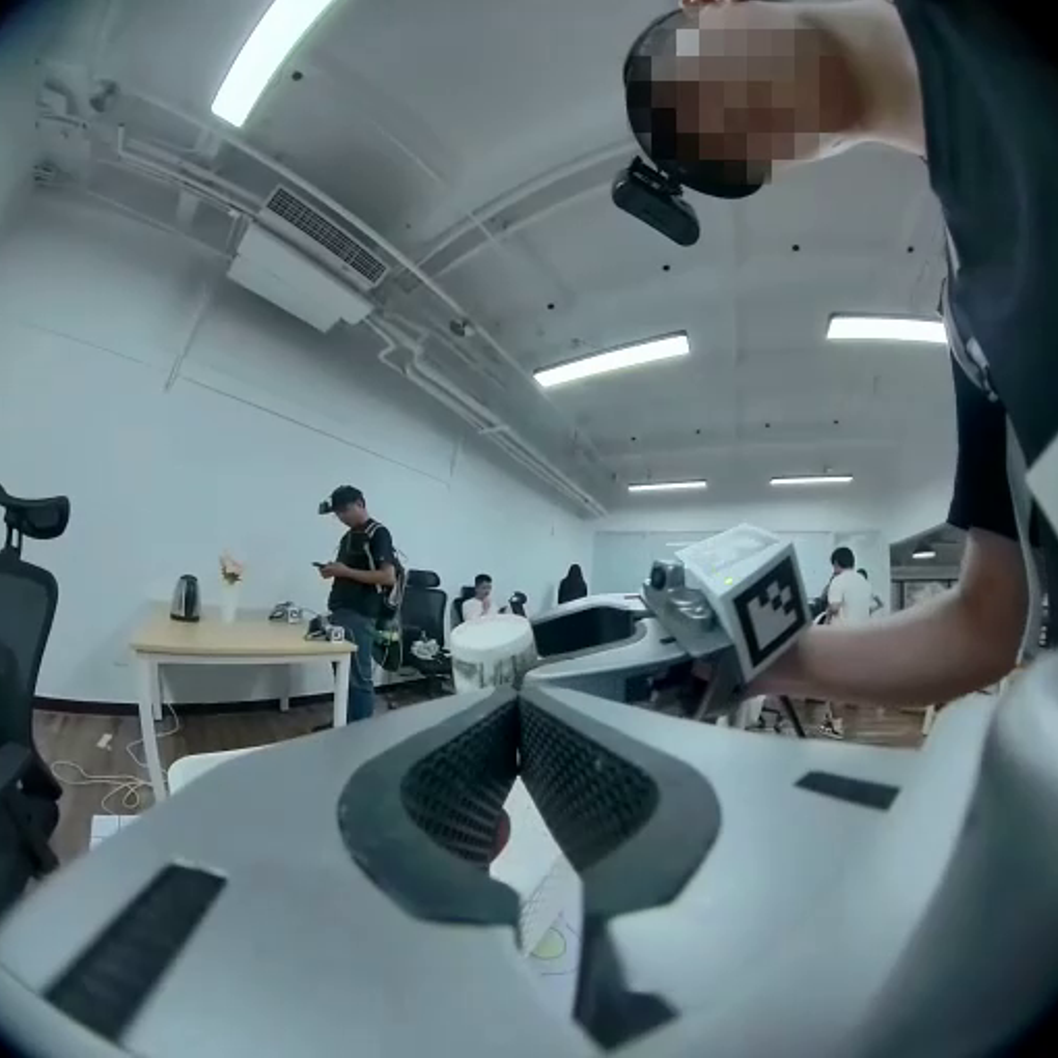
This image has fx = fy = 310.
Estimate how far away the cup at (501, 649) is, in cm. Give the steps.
True span ≈ 5.2 cm
Opposite edges: (451, 658), (533, 644)
Span in the image = √((533 - 451)² + (658 - 644)²) = 83 px
Distance = focal length · true span / span in the image = 310 · 5.2 / 83 = 19.4 cm
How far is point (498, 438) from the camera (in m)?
3.65
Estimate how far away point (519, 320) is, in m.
2.87
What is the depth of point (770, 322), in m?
2.21
